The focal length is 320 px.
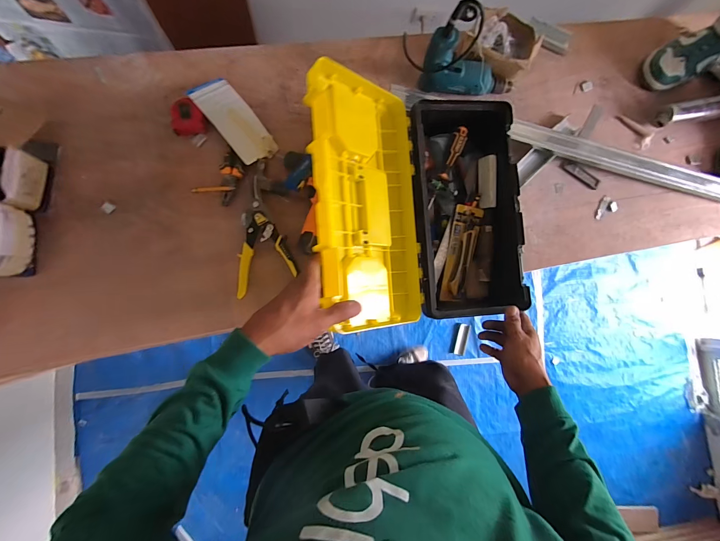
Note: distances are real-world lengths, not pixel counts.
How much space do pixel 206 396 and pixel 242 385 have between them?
0.124 feet

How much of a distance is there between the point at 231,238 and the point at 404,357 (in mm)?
917

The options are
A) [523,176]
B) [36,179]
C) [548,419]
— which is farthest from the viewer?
[523,176]

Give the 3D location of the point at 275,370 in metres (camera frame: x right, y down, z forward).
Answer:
(-0.352, 0.413, 1.312)

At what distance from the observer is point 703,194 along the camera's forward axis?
0.803 m

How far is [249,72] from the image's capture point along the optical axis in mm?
679

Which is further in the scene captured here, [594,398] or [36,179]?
[594,398]

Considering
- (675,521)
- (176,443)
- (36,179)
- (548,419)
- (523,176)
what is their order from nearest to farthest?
(176,443), (548,419), (36,179), (523,176), (675,521)

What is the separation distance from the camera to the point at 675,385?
1.485 metres

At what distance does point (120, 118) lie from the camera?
633mm

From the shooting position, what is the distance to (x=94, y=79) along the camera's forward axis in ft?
2.064

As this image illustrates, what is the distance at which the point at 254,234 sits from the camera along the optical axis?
63.4cm

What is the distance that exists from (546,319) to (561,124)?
3.243ft

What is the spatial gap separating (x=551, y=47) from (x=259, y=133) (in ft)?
2.491

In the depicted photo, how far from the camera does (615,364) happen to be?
1476mm

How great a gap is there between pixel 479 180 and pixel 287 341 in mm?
518

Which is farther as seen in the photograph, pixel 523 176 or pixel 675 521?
pixel 675 521

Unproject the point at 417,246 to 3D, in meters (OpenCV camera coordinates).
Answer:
(0.104, -0.042, 0.569)

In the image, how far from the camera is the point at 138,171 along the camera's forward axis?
637mm

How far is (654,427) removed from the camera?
4.758 feet

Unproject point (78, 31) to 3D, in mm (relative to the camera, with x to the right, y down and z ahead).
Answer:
(-836, -708, 942)

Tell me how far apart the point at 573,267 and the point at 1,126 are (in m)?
1.886

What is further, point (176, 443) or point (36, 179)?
point (36, 179)
